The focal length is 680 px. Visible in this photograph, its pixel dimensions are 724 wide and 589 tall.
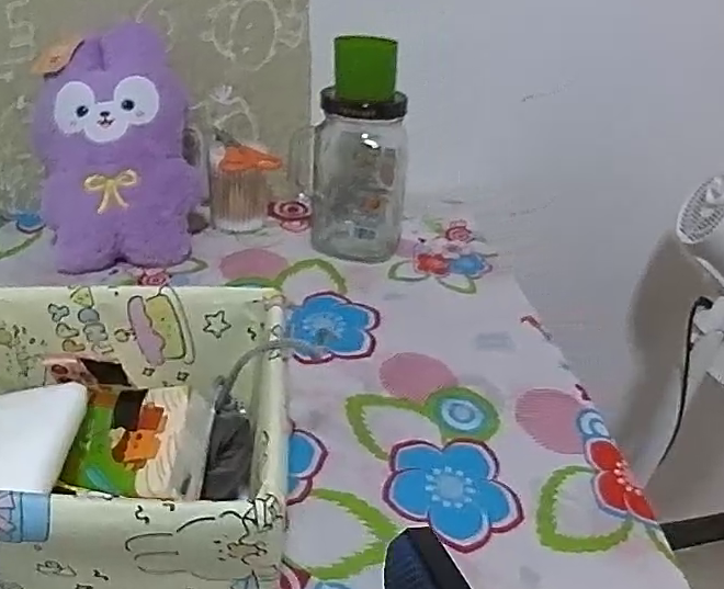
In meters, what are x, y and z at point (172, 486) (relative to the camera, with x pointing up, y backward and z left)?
(-0.080, -0.265, 0.077)

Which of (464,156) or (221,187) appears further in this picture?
(464,156)

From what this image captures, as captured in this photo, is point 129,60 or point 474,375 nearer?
point 474,375

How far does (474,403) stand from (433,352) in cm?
5.8

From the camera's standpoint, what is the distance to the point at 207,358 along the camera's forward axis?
35.3 centimetres

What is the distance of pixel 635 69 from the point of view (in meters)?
0.69

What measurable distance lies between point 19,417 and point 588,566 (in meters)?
0.30

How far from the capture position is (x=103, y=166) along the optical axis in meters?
0.51

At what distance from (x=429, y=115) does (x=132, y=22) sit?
305 mm

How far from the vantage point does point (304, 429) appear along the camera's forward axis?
39.8 cm

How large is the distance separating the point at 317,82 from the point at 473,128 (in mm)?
171

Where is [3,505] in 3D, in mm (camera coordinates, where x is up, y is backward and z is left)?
(-74, -204, 123)

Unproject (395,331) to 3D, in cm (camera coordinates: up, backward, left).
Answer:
(-2.7, -49.9, -2.5)

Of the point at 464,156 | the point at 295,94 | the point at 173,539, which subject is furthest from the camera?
the point at 464,156

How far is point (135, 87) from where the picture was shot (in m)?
0.54

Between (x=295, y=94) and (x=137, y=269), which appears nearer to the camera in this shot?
(x=137, y=269)

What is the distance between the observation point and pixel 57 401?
0.895 ft

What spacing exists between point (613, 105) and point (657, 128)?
0.234ft

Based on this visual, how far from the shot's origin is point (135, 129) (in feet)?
1.72

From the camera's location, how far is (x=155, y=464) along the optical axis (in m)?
0.27

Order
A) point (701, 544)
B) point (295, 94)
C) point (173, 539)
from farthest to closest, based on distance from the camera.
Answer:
point (701, 544)
point (295, 94)
point (173, 539)

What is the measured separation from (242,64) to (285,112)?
6.4 cm

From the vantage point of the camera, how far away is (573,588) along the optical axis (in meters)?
0.32
